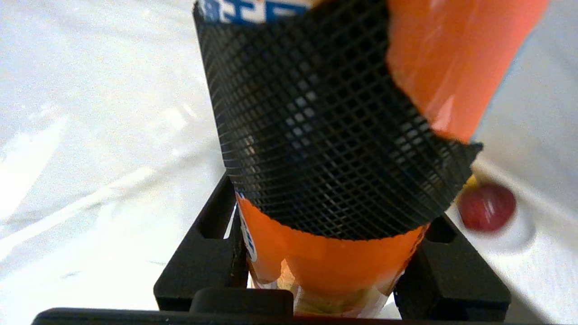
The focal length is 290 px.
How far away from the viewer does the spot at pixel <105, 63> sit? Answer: 41 cm
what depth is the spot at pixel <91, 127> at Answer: 42 cm
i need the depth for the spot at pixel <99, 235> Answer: 46 cm
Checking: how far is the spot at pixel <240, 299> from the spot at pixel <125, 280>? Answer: 52 cm
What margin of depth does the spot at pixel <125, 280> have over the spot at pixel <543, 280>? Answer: 9 cm
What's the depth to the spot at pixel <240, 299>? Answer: 8 cm
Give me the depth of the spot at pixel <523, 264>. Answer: 43 cm
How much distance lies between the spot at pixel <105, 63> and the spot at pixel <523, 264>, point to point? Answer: 68 cm
